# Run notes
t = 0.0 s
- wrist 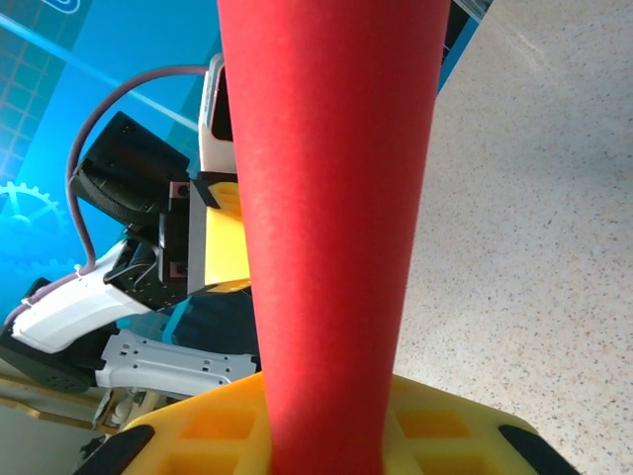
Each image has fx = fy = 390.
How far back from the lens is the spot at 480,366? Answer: 41.5 centimeters
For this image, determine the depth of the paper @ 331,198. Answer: 4.5 centimeters
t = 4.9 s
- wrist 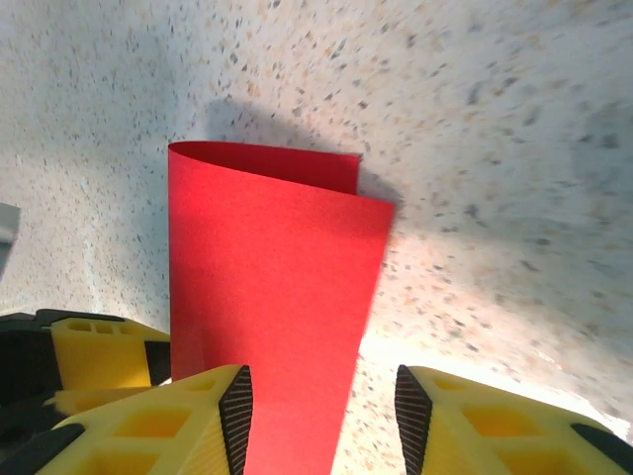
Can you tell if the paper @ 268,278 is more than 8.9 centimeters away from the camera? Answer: Yes
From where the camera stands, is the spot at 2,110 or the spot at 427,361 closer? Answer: The spot at 427,361
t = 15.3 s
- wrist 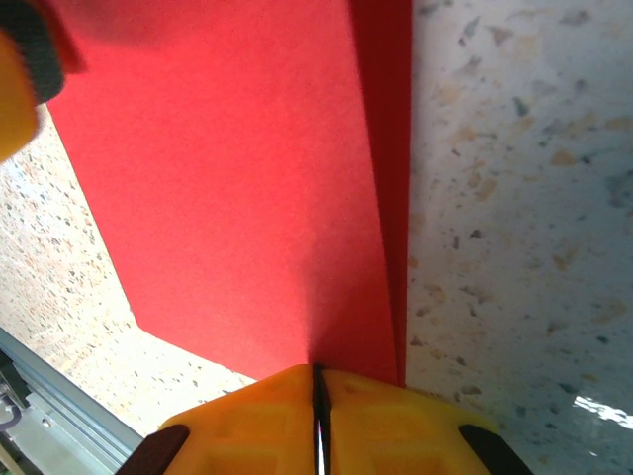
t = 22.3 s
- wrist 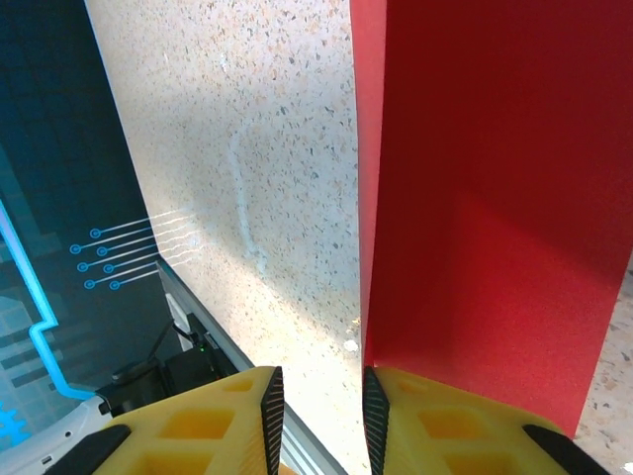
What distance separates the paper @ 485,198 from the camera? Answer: 11.6 centimeters
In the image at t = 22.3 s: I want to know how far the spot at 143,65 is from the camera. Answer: 39.7 centimeters
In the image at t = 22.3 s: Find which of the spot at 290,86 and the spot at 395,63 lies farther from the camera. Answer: The spot at 290,86
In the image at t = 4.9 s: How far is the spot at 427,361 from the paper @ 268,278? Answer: 6.3 centimeters
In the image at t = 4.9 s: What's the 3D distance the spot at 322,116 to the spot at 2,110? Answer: 34.3 centimeters
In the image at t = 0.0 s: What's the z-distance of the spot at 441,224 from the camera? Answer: 57.8 centimeters
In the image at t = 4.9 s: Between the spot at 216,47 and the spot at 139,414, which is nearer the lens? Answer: The spot at 139,414
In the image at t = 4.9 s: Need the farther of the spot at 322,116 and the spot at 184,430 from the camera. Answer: The spot at 322,116
